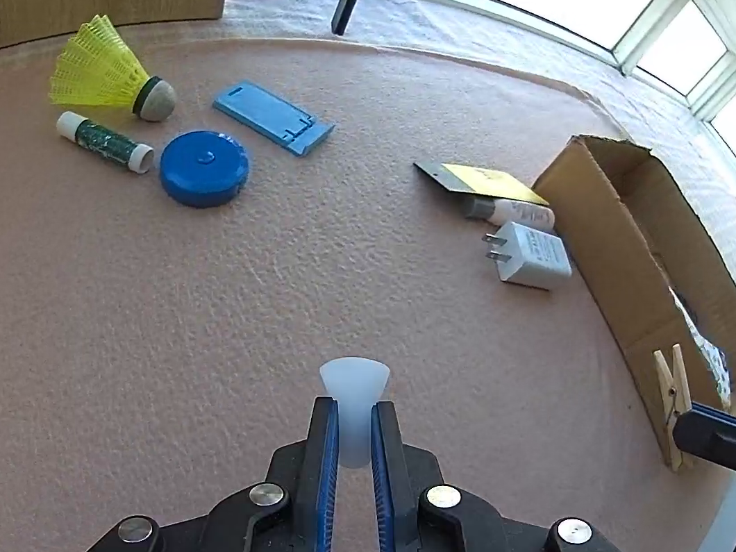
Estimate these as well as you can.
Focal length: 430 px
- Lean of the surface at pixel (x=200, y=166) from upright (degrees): 89
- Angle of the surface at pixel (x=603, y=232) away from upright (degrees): 5
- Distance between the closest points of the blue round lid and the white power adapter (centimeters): 14.7
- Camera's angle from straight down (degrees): 38
